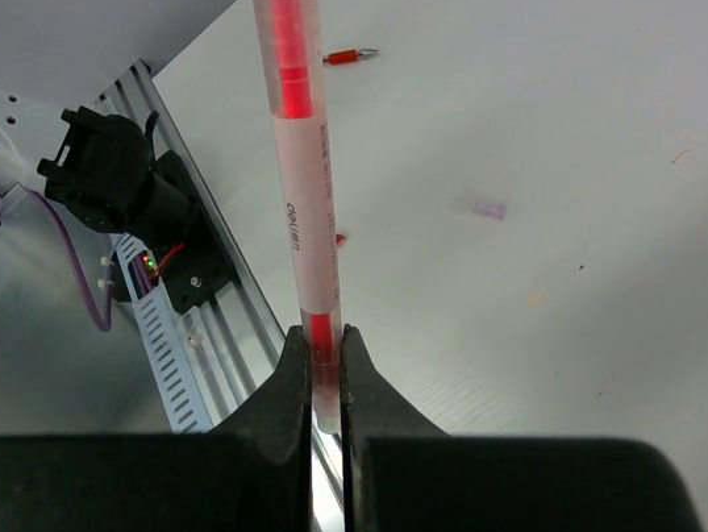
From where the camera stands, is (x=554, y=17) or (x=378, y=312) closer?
(x=378, y=312)

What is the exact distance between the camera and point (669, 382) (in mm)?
301

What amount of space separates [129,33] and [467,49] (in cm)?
46.9

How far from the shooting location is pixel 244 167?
1.726 feet

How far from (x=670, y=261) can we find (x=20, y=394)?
2.042 ft

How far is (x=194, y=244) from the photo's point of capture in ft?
1.635

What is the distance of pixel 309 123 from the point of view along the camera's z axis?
0.298 ft

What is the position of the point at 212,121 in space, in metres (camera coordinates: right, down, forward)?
(-0.160, -0.163, 0.576)

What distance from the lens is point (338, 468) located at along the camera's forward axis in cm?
36.1

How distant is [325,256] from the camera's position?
0.361ft

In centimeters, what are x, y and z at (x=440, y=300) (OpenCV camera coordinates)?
(6.3, 2.6, 38.0)

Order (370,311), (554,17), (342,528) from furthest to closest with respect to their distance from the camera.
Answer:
(554,17) → (370,311) → (342,528)

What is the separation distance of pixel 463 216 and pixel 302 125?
0.321m

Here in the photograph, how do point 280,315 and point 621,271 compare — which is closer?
point 621,271

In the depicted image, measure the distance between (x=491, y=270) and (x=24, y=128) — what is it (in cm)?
36.6

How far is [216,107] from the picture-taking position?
0.584m

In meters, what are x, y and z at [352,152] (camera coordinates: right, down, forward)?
(-0.002, -0.104, 0.470)

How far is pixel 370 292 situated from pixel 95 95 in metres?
0.548

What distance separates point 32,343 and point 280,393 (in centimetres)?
59.5

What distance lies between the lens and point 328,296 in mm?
118

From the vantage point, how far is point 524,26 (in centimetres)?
43.9

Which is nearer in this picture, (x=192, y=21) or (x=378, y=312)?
(x=378, y=312)

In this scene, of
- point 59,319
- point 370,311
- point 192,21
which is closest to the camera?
point 370,311
